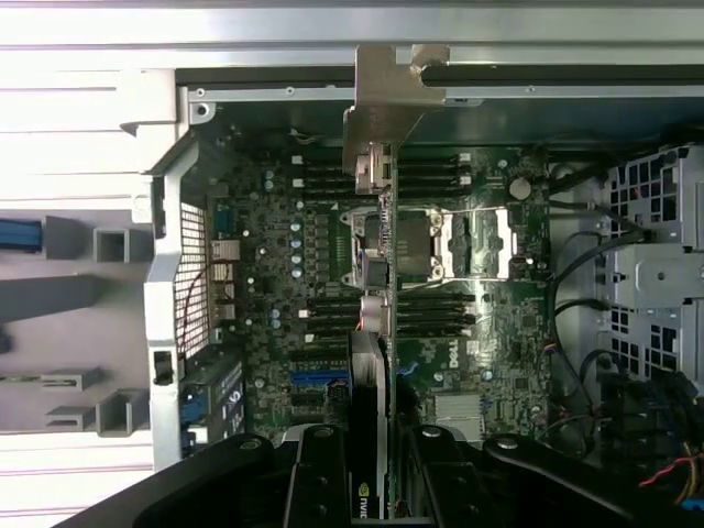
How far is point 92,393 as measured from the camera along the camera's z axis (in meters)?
0.404

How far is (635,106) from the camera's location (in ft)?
0.897

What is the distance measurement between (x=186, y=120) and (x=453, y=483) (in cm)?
23.2

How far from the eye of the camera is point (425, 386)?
0.401m

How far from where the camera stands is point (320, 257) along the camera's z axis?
387mm

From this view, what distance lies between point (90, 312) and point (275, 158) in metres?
0.226

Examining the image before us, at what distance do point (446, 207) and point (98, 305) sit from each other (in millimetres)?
336

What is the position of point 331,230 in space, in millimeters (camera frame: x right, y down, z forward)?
(-18, -35, 393)

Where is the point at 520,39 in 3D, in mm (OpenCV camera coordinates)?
(162, -220, 410)

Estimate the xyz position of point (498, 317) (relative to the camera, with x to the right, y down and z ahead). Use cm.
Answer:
(13.7, 4.5, 40.1)

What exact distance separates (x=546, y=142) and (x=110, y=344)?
1.445ft

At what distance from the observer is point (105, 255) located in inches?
14.49

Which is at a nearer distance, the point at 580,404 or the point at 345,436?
the point at 345,436

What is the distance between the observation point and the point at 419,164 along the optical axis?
1.283 feet

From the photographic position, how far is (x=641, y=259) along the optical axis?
12.68 inches

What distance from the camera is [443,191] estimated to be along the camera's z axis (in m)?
0.393

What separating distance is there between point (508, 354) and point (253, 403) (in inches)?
9.47

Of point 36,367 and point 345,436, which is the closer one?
point 345,436

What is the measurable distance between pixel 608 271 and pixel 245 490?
0.328 metres

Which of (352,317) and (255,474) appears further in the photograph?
(352,317)

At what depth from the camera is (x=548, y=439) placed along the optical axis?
406 millimetres
